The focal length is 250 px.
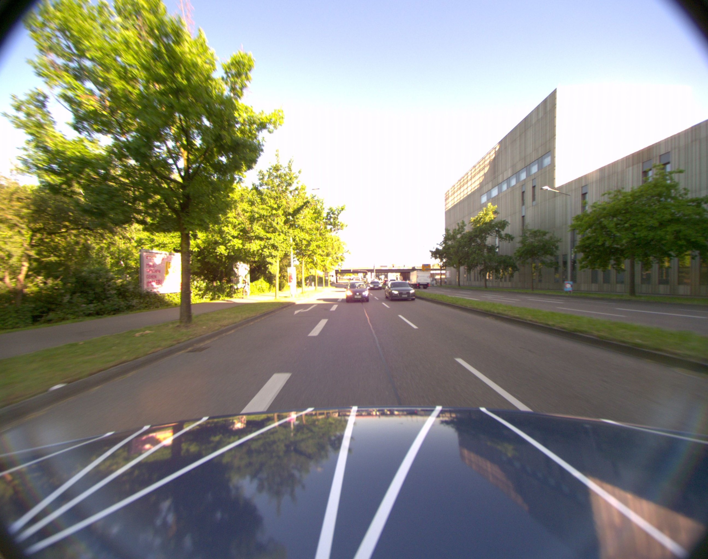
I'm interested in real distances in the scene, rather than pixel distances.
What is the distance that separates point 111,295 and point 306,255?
16.8 metres

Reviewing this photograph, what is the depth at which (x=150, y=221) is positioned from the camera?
25.5 feet

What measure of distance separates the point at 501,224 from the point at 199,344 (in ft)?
127

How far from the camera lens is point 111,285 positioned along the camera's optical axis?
13.0m

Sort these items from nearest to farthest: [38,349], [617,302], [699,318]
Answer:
[38,349]
[699,318]
[617,302]

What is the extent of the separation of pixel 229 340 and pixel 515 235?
4709 centimetres

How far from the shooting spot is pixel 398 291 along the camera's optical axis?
18341mm

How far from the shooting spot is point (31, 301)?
10093 millimetres

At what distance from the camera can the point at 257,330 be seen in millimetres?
8743

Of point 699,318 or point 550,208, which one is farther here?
point 550,208

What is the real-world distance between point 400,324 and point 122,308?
1421cm

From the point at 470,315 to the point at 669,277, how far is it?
976 inches

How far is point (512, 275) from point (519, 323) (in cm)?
3437

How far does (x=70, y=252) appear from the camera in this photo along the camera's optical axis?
968 cm

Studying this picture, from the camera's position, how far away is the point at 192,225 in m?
7.89

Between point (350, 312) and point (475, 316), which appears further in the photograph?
point (350, 312)

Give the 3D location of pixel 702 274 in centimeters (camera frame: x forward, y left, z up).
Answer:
(1937, -2708, 62)

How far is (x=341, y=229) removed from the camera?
90.1 feet

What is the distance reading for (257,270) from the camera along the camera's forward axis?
1565 inches

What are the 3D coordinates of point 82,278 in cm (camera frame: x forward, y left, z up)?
(1261, 1384, 20)

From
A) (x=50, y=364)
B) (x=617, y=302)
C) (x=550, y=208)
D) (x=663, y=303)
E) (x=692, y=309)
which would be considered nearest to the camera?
(x=50, y=364)

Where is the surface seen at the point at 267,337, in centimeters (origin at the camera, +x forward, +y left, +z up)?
(760, 268, -168)

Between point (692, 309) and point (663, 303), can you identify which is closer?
point (692, 309)
